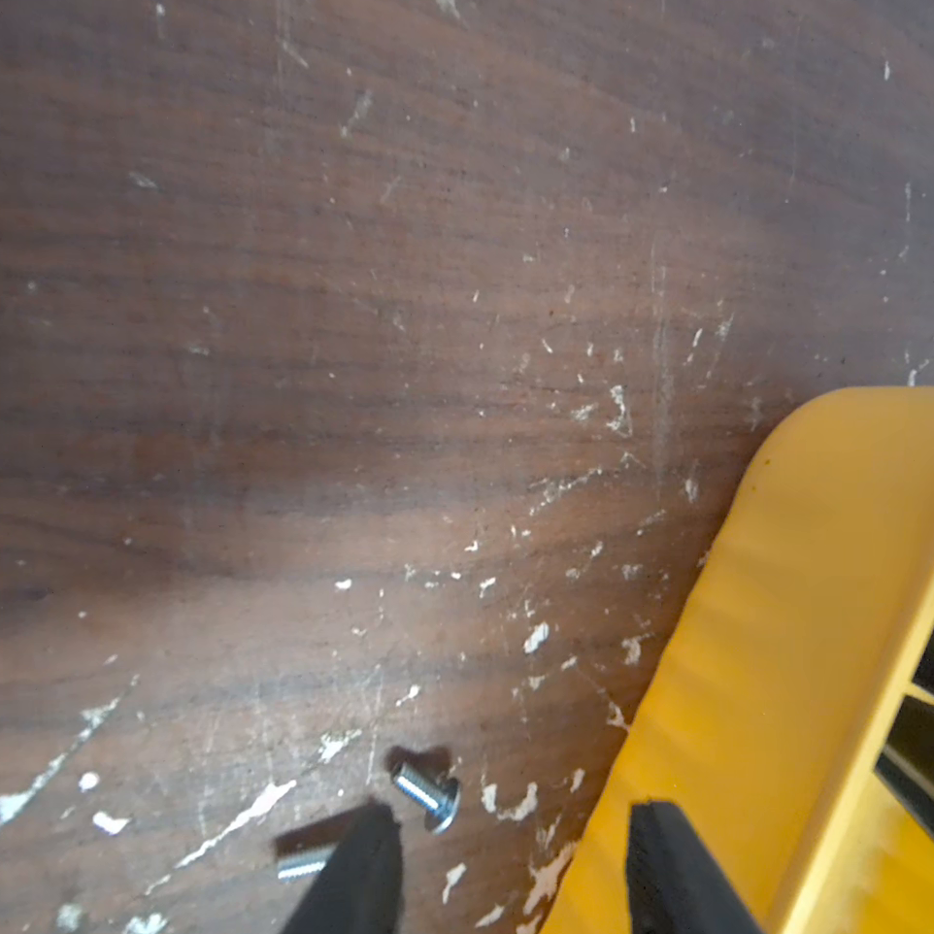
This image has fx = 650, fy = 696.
The screw at pixel (438, 796) — left of the gripper or not? Yes or no?

Yes.

What's the approach-axis offset to the screw at pixel (438, 796) from the fingertips? I need it in mm. Digits only.

39

